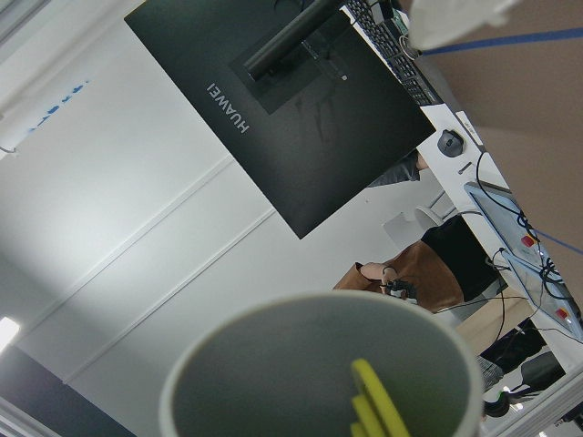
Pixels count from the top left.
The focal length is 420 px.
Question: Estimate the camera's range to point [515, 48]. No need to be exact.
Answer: 19 inches, roughly.

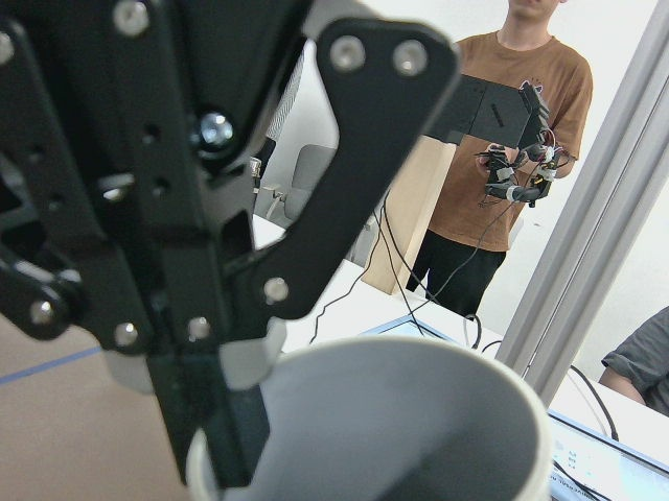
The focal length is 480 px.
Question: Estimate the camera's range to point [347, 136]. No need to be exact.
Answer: 4 inches, roughly.

